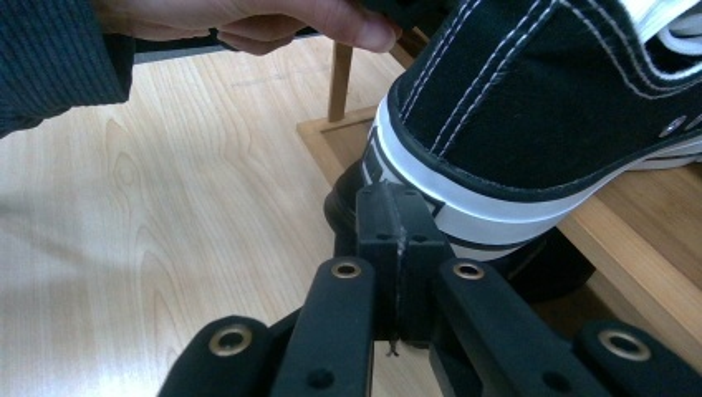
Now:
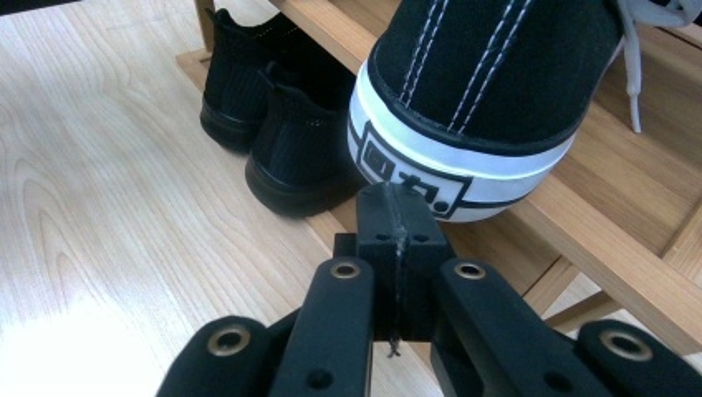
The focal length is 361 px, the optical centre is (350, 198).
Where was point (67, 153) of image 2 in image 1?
[185, 223]
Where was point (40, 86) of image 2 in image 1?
[167, 143]
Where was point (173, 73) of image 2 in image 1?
[292, 142]
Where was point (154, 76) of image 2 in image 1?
[274, 143]
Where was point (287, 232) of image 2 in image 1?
[406, 359]
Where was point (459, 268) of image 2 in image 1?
on the gripper
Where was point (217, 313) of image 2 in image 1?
out of view
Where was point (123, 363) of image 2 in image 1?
out of view
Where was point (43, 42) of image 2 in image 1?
[174, 94]
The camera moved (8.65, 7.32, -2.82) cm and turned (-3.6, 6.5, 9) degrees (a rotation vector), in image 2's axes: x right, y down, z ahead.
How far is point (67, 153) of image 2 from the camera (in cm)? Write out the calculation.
Match in image 1: (185, 223)
Lens distortion: small
Corrected for the turn = (185, 223) rotated by (3.6, -6.5, -9) degrees = (138, 231)
Shift in y = 231 − 153 = 78 px
Pixels from centre = 231 − 198 = 33 px
Depth = (focal length × move down − pixels from centre × move ahead) ÷ shift = (361 × 7.32 − 33 × (-2.82)) ÷ 78 = (2642.52 − (-93.06)) ÷ 78 = 2735.58 ÷ 78 = 35.1 cm
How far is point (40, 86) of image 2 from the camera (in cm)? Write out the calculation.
Match in image 1: (167, 143)
Lens distortion: small
Corrected for the turn = (167, 143) rotated by (3.6, -6.5, -9) degrees = (101, 150)
Shift in y = 150 − 86 = 64 px
Pixels from centre = 150 − 198 = -48 px
Depth = (focal length × move down − pixels from centre × move ahead) ÷ shift = (361 × 7.32 − (-48) × (-2.82)) ÷ 64 = (2642.52 − 135.36) ÷ 64 = 2507.16 ÷ 64 = 39.2 cm
